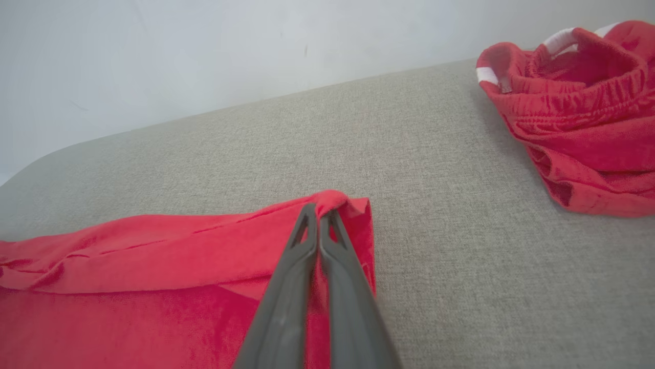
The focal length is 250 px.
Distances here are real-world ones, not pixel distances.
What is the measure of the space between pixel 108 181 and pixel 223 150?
0.390ft

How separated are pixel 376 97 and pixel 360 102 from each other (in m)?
0.015

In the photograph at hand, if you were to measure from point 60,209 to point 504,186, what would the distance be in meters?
0.351

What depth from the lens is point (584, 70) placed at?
153 mm

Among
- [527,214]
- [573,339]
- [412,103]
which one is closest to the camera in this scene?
[573,339]

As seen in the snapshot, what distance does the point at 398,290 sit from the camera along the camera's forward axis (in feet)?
0.382

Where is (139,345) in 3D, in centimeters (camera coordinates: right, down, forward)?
(-8.9, 7.7, 11.6)

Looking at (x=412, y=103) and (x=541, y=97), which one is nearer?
(x=541, y=97)

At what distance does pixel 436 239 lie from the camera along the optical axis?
0.128 m

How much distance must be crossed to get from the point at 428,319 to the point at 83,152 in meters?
0.385

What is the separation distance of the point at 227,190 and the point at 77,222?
13.7 cm

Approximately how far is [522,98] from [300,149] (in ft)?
0.465

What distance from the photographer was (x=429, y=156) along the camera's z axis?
16.5 centimetres

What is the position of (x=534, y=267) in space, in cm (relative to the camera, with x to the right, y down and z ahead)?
(9.3, 3.8, 11.0)

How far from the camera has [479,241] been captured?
12.2cm

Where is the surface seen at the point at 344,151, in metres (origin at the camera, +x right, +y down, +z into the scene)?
(0.013, -0.023, 0.185)

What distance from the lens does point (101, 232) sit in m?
0.162

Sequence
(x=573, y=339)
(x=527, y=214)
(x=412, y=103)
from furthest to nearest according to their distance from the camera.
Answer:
(x=412, y=103)
(x=527, y=214)
(x=573, y=339)

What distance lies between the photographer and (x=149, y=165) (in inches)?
9.14

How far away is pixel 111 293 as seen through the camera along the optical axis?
0.448ft

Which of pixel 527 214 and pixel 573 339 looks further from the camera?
pixel 527 214

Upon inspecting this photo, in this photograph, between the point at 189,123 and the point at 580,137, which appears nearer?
the point at 580,137

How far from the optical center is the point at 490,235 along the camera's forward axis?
0.404 feet
